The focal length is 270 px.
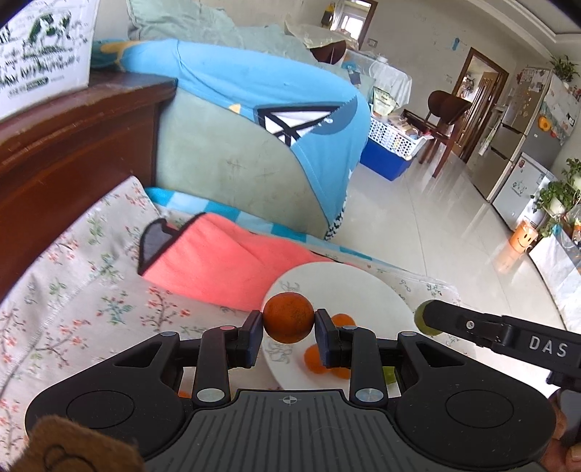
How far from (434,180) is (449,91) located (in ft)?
8.792

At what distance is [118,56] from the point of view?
0.305 meters

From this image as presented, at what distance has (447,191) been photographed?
2.048 metres

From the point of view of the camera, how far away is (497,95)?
2.913 m

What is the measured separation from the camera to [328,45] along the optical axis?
1.504 m

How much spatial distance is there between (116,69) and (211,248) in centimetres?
37.6

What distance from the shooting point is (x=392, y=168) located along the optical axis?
163.1 cm

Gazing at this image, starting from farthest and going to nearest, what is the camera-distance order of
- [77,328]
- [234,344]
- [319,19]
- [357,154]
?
[319,19] → [357,154] → [77,328] → [234,344]

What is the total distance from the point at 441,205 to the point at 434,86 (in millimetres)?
3173

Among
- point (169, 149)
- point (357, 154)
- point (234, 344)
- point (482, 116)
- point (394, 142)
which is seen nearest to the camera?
point (234, 344)

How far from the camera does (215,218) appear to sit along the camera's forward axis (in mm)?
345

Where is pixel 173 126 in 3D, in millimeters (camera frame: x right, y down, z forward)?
(-187, -198, 371)

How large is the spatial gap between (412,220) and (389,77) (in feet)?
4.696

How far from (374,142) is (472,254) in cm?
93.4

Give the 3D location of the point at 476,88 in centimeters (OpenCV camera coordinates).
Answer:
(326.1, -287.5, 329.3)

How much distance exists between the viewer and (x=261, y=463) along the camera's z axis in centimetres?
3.9

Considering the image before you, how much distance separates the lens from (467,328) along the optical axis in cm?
12.9

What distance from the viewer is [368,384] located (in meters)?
0.065

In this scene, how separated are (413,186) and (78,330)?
1.999m

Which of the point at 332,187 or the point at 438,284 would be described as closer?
the point at 332,187

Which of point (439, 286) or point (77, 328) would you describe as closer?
point (77, 328)

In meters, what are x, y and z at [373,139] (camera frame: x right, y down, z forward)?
(0.537, -0.728, 1.616)

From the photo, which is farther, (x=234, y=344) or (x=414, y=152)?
(x=414, y=152)
